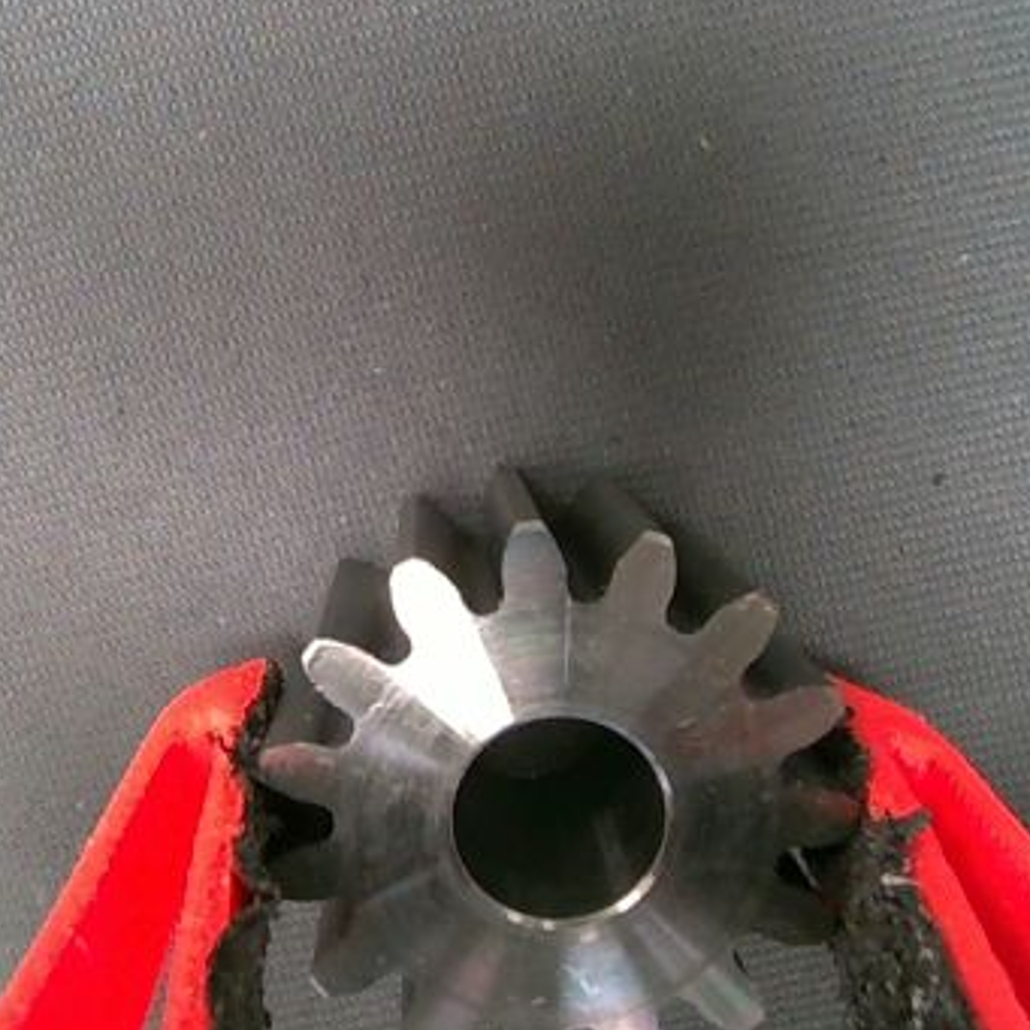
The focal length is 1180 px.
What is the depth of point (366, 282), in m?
0.096
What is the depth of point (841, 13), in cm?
9.4
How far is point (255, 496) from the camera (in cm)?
9.8
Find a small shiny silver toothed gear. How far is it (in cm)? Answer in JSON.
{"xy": [569, 811], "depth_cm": 8.5}
